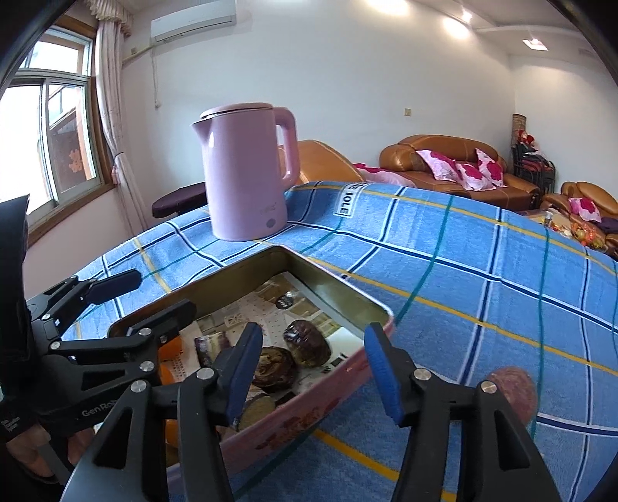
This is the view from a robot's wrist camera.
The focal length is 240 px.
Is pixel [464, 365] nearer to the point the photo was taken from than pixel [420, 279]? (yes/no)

yes

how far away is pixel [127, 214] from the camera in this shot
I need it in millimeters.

1502 millimetres

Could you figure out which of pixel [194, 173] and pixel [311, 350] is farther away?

pixel [194, 173]

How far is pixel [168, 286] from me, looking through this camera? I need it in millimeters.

276 millimetres

